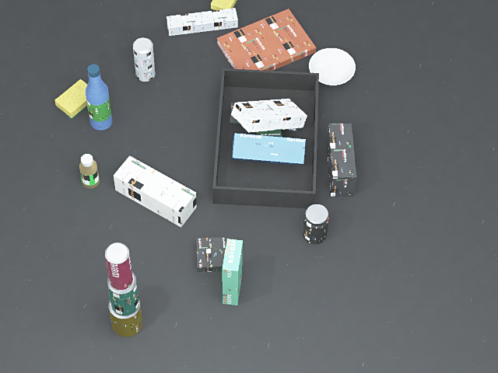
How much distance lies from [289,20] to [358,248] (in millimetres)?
736

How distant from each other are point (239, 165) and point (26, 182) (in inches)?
21.80

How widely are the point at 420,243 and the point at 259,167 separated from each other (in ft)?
1.523

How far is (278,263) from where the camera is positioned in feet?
10.201

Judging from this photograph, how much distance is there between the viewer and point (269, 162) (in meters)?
3.239

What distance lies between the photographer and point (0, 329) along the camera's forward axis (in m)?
3.003

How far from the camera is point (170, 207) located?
3105 mm

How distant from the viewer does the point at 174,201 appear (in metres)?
3.113

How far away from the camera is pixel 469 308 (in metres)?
3.050

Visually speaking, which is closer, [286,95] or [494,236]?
[494,236]

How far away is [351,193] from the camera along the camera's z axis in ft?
10.506

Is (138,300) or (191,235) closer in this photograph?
(138,300)

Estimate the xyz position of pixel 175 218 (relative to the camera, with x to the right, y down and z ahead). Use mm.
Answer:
(-186, 82, 3138)

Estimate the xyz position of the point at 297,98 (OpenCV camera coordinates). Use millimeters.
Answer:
(132, -240, 3373)

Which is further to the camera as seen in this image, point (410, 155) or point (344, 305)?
point (410, 155)

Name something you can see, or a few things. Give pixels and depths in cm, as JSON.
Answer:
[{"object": "sponge", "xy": [72, 99], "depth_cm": 332.5}]

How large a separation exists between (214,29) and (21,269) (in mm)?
896

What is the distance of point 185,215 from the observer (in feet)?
10.315
